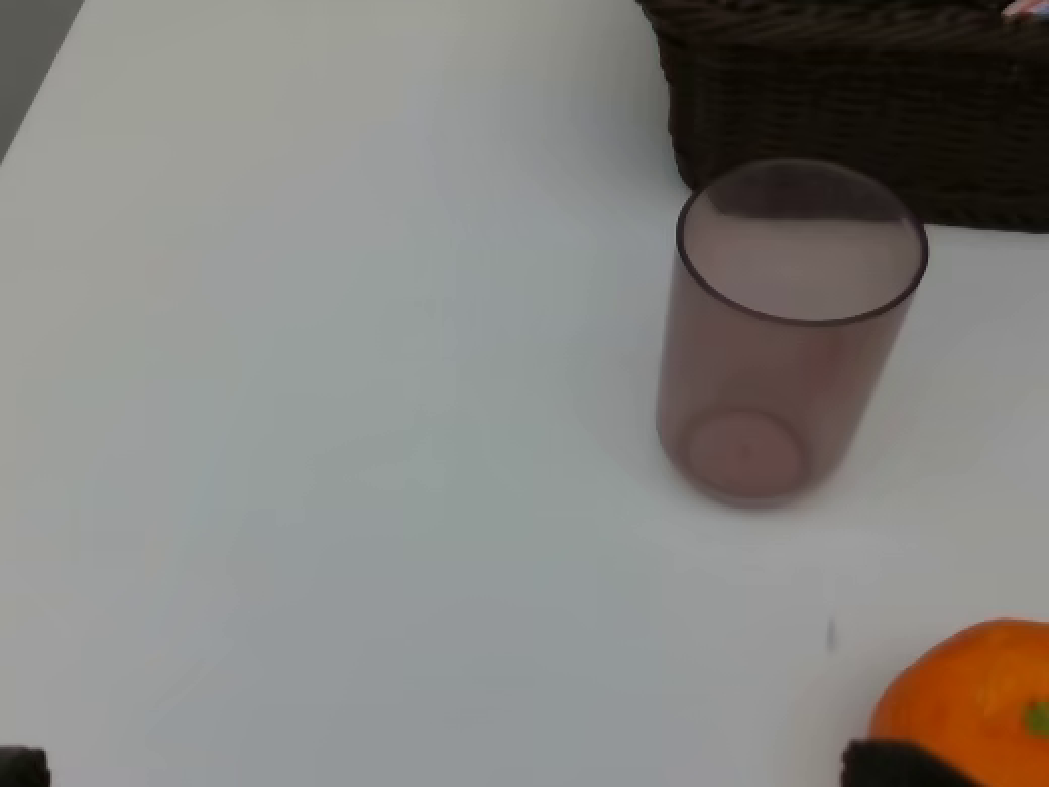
<question>Would the cup go between two walls 3.8 inches apart? True or false?</question>
<answer>true</answer>
<question>So how long's the cup? Tell me briefly.</question>
<answer>4.4 inches, roughly.</answer>
<question>depth of the orange
Tell me briefly.</question>
<answer>Depth: 12.5 inches.</answer>
<question>What's the distance from my viewpoint to the cup? Tell me briefly.</question>
<answer>Roughly 13.3 inches from the viewpoint.</answer>
<question>Could you work out the distance between the orange at (971,711) and the cup at (791,327)? Tell me briefly.</question>
<answer>Looks like 4.4 inches.</answer>
